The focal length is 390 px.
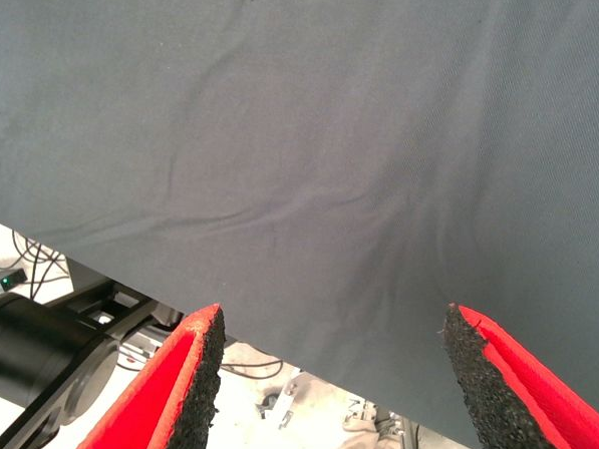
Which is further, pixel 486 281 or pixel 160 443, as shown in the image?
pixel 486 281

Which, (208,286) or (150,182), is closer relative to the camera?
(150,182)

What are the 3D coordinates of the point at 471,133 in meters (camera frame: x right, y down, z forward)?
(0.101, -0.054, 0.227)

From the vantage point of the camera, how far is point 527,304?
256 millimetres

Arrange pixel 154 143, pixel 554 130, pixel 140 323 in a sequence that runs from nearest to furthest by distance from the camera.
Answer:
pixel 554 130 < pixel 154 143 < pixel 140 323

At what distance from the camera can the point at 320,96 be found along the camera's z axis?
230 mm

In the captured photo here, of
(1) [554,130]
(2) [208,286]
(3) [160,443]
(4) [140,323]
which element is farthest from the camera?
(4) [140,323]

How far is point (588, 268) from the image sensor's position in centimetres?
24.4

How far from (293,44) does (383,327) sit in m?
0.195

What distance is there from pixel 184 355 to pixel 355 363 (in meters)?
0.232

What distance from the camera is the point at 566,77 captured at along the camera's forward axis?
213 millimetres

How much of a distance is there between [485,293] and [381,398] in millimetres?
113

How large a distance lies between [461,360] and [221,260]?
0.208m

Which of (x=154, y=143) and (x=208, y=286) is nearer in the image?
(x=154, y=143)

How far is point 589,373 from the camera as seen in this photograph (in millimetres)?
266

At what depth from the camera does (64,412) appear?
0.490 meters

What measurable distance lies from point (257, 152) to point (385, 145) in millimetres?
80

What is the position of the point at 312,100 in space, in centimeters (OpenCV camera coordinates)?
(0.8, -7.4, 23.2)

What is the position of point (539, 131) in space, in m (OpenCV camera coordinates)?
(0.140, -0.054, 0.223)

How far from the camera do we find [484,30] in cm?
21.0

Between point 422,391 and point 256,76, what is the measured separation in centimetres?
25.0

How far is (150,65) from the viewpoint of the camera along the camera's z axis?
23.6 centimetres

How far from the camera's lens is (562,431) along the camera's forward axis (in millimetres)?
65
